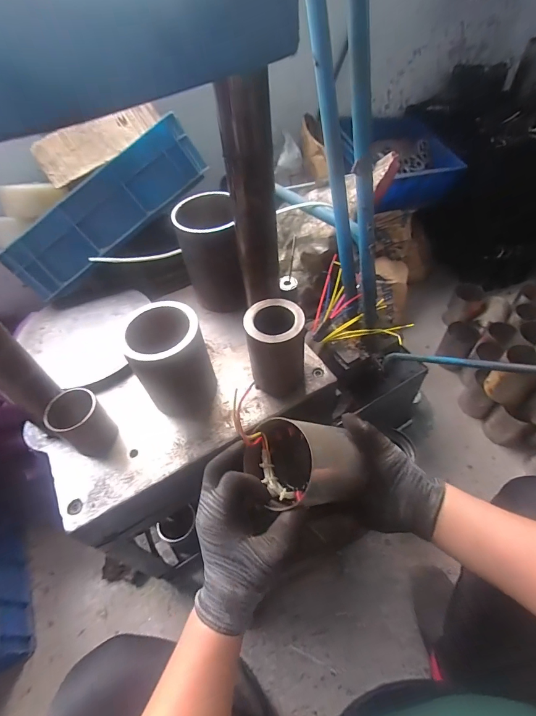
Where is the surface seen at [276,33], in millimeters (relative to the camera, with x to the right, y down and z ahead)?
(9, -336, 368)

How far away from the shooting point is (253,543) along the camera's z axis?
1.094 feet

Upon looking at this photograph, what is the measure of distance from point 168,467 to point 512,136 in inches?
50.70

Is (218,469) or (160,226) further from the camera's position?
(160,226)

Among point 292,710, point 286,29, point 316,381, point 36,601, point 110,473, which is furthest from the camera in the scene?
point 36,601

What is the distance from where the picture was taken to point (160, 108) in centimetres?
71.1

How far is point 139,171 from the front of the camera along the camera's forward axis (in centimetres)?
67.4

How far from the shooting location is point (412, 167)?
1.128m

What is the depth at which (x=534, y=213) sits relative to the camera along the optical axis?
122.4 cm

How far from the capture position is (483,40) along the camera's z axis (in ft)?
4.100

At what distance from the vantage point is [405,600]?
2.491 ft

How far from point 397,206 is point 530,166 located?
44.8 cm

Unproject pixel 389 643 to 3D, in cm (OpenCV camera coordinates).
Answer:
(24.7, 58.2, 72.2)

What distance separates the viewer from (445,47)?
1.204 m

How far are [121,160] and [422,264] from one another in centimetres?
110.4

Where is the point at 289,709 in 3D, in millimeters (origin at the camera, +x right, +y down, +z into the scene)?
(40, 661, 667)

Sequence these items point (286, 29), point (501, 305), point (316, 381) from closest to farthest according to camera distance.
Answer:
point (286, 29)
point (316, 381)
point (501, 305)

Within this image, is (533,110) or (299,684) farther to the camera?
(533,110)

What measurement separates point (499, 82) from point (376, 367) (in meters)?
1.152

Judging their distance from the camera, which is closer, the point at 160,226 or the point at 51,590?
the point at 160,226

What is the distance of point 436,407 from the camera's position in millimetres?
1017

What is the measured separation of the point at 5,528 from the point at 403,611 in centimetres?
89.2

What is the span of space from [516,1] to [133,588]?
82.69 inches
